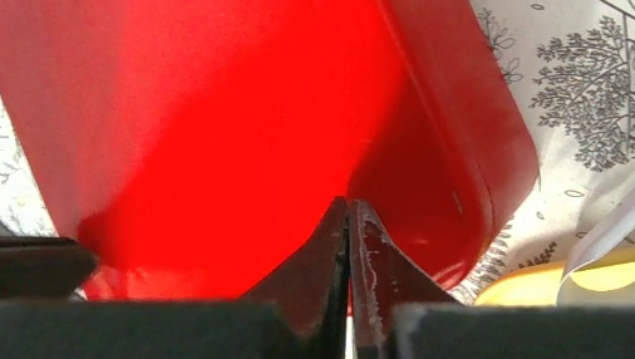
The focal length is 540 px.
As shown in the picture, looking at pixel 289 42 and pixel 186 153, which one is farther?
pixel 186 153

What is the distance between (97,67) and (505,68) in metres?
0.145

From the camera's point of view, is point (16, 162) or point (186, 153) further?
point (16, 162)

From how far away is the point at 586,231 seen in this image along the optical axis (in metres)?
0.184

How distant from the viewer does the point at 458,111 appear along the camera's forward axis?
0.136m

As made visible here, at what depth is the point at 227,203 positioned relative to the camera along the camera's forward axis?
177 mm

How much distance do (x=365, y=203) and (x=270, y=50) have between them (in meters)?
0.052

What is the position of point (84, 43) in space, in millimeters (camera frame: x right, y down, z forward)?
(-84, -49, 199)

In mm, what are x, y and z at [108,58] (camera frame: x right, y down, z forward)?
(-73, -43, 193)

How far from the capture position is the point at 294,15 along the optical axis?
0.145m

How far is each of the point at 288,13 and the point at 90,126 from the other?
0.335 feet

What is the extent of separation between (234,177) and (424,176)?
6.4 centimetres

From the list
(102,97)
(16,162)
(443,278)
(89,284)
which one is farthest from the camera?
(16,162)

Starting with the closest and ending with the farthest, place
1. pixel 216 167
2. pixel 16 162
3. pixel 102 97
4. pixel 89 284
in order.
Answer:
pixel 216 167, pixel 102 97, pixel 89 284, pixel 16 162

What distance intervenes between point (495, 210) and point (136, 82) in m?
0.126

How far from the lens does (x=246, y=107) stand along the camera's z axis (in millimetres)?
163

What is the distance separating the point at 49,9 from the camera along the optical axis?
0.206m

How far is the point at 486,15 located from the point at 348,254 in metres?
0.115

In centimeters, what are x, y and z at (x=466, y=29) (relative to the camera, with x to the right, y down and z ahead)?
(4.7, -4.7, 16.6)

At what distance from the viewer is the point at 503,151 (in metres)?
0.155

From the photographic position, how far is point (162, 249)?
0.201 meters

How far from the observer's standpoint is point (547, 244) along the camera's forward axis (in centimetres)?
19.3

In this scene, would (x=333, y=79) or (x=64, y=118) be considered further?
(x=64, y=118)
